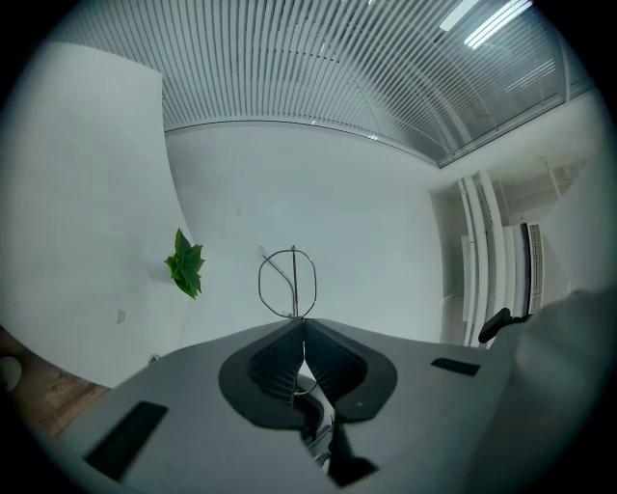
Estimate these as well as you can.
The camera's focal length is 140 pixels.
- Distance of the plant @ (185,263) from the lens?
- 315 mm
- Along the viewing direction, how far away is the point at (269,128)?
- 495 mm
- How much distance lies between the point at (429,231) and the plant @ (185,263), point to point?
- 1407 mm
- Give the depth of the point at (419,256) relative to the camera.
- 880 mm
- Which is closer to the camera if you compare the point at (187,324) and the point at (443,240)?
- the point at (187,324)
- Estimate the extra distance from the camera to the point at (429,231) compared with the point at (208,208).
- 339 mm
